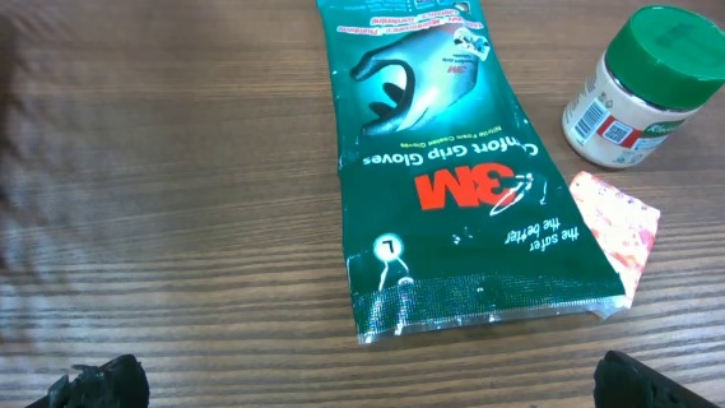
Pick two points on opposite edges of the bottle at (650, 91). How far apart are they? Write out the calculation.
Actual size ≈ 6.4 cm
Edge pixels: (608, 49), (682, 123)
Size in pixels = √((682 - 608)² + (123 - 49)²) = 105 px
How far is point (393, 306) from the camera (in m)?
0.207
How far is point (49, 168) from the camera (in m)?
0.248
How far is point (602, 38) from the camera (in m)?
0.369
